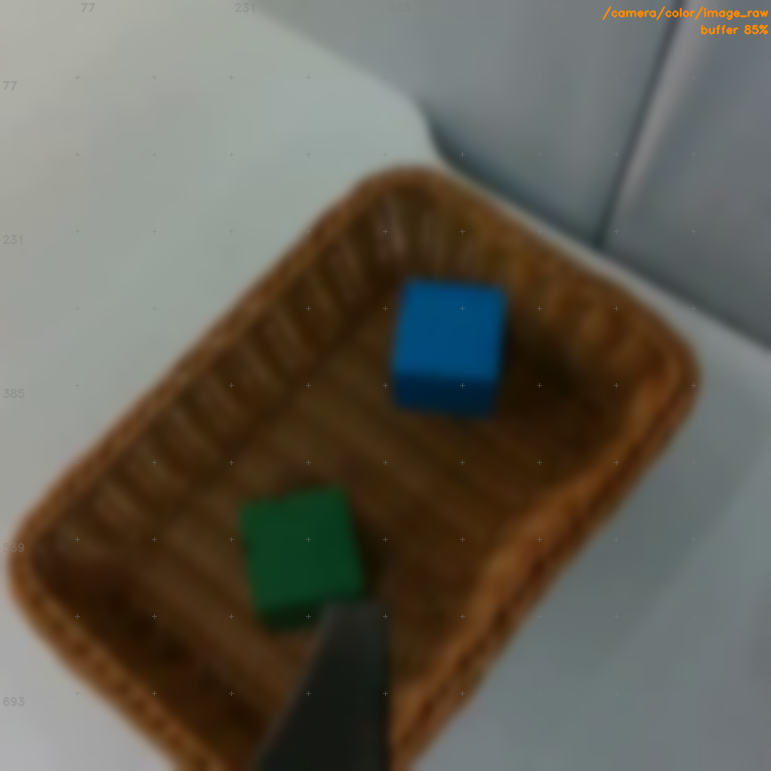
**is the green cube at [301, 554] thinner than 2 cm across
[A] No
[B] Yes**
A

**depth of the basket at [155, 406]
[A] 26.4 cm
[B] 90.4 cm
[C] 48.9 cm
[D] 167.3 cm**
C

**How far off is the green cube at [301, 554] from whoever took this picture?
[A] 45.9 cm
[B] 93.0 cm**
A

